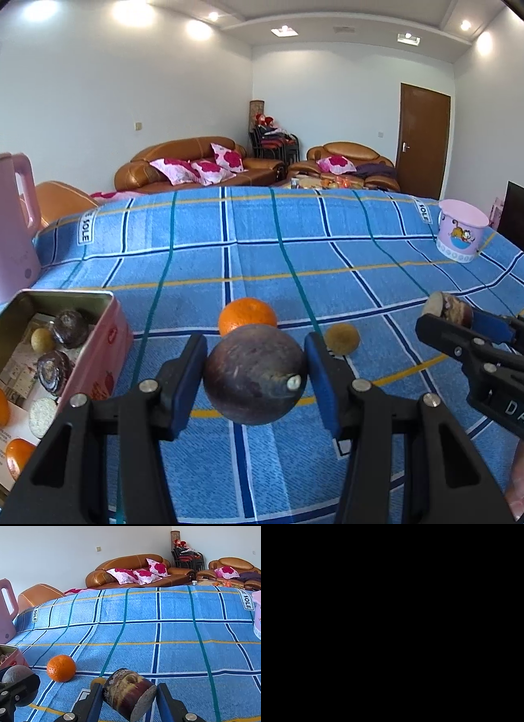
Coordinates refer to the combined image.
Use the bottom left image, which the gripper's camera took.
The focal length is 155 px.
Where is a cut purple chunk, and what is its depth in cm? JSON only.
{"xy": [126, 695], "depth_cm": 10.0}
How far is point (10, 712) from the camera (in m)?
0.09
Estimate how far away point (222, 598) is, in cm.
30.6
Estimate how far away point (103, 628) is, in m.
0.35
